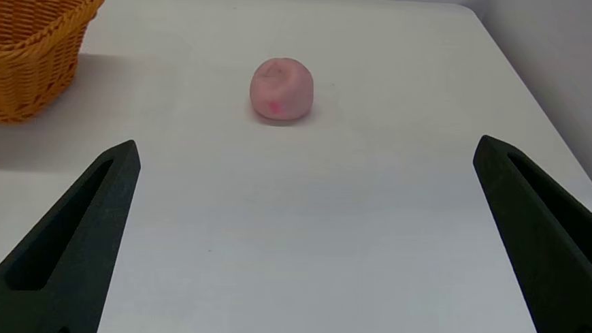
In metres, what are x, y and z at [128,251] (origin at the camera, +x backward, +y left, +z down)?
(-0.292, 0.115, 0.058)

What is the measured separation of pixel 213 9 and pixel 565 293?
2.050 ft

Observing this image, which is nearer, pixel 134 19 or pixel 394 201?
pixel 394 201

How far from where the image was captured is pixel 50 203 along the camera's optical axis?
12.66 inches

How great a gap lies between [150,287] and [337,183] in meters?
0.165

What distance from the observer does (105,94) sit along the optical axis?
17.45 inches

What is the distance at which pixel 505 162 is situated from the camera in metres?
0.111

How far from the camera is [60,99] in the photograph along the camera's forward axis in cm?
43.2

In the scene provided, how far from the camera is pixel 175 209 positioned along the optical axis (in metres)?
0.325

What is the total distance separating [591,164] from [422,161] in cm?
15.8

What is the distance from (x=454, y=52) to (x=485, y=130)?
0.547 feet

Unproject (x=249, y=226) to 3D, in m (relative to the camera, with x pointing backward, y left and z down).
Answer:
(-0.318, 0.035, 0.044)

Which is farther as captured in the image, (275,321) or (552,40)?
(552,40)

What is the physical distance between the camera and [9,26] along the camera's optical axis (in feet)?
1.537

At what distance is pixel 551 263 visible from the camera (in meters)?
0.090

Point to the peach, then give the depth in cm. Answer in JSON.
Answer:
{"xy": [282, 88], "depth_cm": 40.4}

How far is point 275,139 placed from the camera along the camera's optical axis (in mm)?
400

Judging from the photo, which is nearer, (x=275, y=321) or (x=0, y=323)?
(x=0, y=323)
